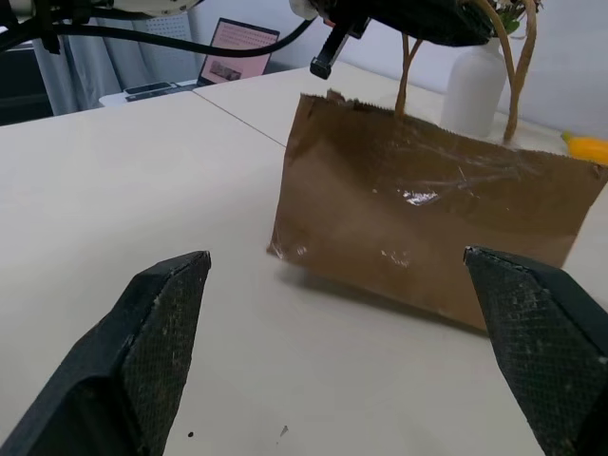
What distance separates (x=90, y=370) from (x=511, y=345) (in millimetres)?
82

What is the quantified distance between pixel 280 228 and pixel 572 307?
231 mm

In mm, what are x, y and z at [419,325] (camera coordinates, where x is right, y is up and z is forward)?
(93, -74, 281)

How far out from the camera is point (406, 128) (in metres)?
0.252

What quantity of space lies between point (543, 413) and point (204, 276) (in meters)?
0.082

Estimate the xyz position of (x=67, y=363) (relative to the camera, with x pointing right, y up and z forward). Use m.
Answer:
(-0.037, -0.022, 0.060)

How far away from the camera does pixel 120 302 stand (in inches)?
2.81

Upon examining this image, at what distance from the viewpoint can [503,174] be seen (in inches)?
9.44

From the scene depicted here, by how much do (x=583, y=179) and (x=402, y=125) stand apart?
0.382 ft

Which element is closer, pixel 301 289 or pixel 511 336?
pixel 511 336

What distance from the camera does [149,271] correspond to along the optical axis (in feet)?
0.272

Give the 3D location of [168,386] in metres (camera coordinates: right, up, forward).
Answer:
(-0.025, -0.031, 0.073)

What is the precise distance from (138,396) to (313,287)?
0.256 meters

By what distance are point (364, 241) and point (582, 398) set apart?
0.687ft

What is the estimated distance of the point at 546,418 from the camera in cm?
6.9

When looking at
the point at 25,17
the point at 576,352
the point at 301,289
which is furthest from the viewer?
the point at 301,289

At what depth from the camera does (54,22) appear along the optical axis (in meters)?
0.214

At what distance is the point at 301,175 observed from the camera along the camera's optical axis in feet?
0.910

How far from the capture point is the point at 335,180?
0.272m

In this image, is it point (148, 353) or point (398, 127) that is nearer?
point (148, 353)

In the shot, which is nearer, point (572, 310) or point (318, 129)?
point (572, 310)

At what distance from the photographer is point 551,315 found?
0.068m

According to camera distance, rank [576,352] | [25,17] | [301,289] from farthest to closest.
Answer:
1. [301,289]
2. [25,17]
3. [576,352]
